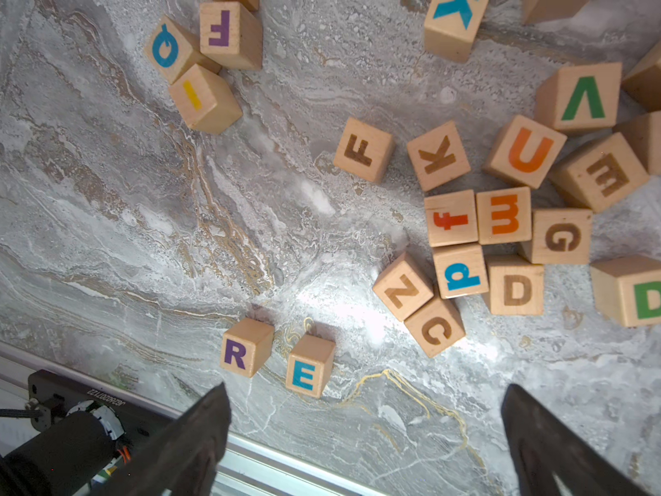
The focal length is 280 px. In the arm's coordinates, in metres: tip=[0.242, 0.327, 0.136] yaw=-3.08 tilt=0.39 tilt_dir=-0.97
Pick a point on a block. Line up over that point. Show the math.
Block: pixel (638, 295)
Going straight down, the gripper lands at: (391, 305)
Error right in the image ≈ 0.140 m
Error up in the image ≈ 0.015 m
Image right, in the arm's axes = (cos(yaw), sin(yaw)) = (cos(-3.08), sin(-3.08)) = (-0.998, -0.062)
Image up, in the arm's axes = (-sin(yaw), cos(yaw)) = (0.062, -0.998)
Move = error right · image right + error up · image up = 0.140 · (-0.998, -0.062) + 0.015 · (0.062, -0.998) = (-0.139, -0.024) m
Target = tip + move = (0.242, 0.327) + (-0.139, -0.024) = (0.103, 0.303) m
Distance to move = √((-0.139)² + (-0.024)²) = 0.141 m
Lined up to begin with (within 0.02 m)? 0.141 ≥ 0.02, so no
